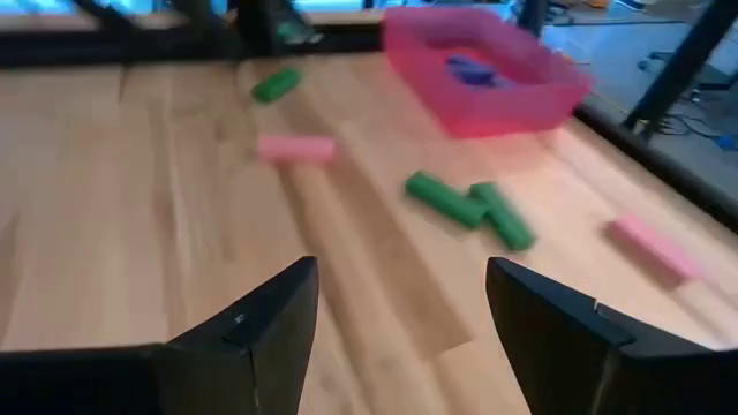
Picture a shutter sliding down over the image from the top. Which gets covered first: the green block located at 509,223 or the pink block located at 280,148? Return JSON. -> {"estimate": "the pink block"}
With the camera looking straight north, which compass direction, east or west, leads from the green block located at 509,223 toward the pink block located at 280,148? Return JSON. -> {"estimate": "west"}
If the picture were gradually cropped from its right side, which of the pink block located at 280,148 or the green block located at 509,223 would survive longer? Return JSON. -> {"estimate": "the pink block"}
